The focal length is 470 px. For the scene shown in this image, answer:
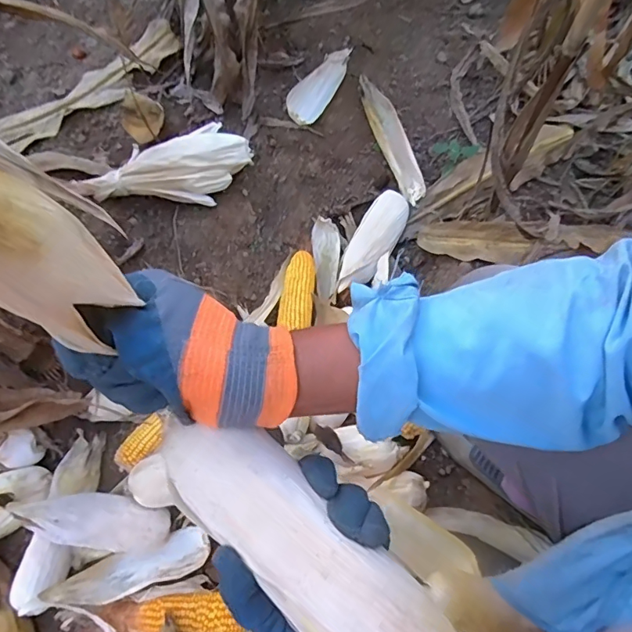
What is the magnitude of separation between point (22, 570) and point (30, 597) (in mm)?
36

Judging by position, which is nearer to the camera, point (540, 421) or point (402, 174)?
point (540, 421)

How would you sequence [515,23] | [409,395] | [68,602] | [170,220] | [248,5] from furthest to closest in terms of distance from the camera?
[515,23], [170,220], [248,5], [68,602], [409,395]

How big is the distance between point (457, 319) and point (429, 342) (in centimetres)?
2.1

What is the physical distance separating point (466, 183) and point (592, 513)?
61.4 cm

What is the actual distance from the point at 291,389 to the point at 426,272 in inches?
24.27

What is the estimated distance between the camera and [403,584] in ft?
0.84

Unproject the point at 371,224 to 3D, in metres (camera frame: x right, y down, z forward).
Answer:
(0.096, -0.158, 0.811)

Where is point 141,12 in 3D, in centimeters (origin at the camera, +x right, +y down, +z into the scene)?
(-34.5, -60.1, 93.7)

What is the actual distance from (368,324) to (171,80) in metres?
0.84

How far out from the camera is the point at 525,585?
367 mm

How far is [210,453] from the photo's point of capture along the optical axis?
0.27 metres

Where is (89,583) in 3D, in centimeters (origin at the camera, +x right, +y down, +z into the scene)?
(-29.2, 34.4, 60.8)

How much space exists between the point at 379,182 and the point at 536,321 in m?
0.68

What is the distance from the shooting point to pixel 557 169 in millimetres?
846

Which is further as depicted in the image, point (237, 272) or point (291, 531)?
point (237, 272)

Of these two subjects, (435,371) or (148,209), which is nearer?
(435,371)

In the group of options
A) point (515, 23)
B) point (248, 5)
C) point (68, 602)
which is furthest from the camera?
point (515, 23)

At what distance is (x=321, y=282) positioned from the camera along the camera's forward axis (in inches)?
32.48

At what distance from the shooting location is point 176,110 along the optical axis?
88.8cm

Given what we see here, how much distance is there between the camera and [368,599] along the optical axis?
24.1 centimetres

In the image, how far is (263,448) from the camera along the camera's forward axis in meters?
0.28

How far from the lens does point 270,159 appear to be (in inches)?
33.63
